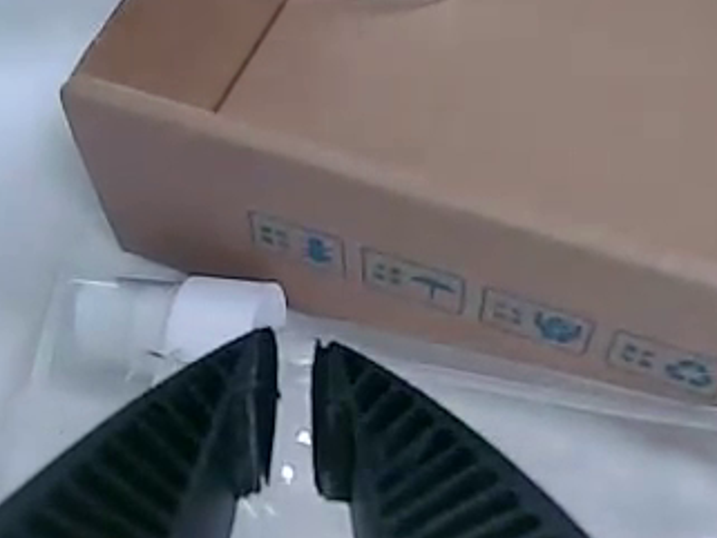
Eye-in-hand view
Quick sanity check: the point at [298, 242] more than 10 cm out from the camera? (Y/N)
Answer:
Y.
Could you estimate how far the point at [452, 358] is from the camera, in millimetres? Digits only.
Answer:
244
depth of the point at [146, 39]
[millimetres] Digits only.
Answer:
248
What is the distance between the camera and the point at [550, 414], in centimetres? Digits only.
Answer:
23.6
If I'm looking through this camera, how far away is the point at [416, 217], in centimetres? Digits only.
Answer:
20.7
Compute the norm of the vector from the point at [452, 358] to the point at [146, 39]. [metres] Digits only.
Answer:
0.109
